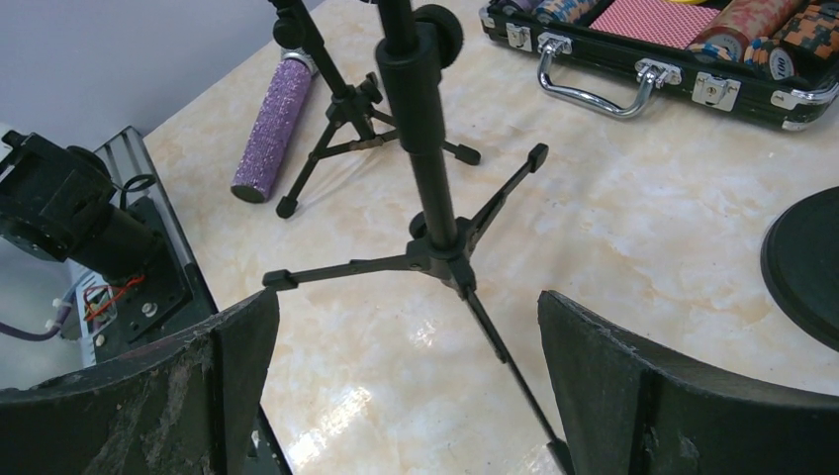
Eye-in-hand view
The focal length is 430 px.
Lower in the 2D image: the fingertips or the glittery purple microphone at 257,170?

the fingertips

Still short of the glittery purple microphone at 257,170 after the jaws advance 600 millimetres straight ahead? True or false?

false

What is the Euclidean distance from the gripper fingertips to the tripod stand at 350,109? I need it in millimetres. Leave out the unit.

270

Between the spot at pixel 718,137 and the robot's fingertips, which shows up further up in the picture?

the spot at pixel 718,137

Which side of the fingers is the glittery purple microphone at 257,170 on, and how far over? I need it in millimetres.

158 to the left

